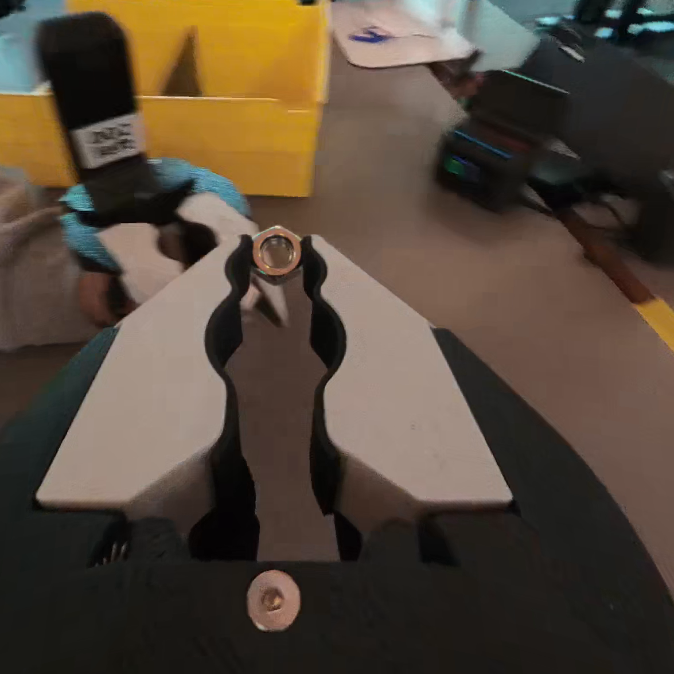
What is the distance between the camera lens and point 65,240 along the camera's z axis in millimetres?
296

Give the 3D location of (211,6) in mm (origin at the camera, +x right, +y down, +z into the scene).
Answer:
(-133, -351, 433)

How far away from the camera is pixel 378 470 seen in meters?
0.072

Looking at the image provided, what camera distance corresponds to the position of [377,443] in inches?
3.00

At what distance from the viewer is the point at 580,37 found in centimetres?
51.6

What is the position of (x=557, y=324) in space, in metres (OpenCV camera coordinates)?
(0.155, -0.013, 0.360)

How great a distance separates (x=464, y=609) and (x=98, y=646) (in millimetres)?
38

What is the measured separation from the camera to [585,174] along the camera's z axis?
1.488ft

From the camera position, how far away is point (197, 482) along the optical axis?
7.1 centimetres

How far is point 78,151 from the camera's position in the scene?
0.772 ft

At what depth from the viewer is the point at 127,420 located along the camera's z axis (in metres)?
0.074

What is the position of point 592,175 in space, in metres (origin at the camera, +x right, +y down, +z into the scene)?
(0.236, -0.157, 0.456)

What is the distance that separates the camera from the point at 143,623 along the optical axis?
50 mm
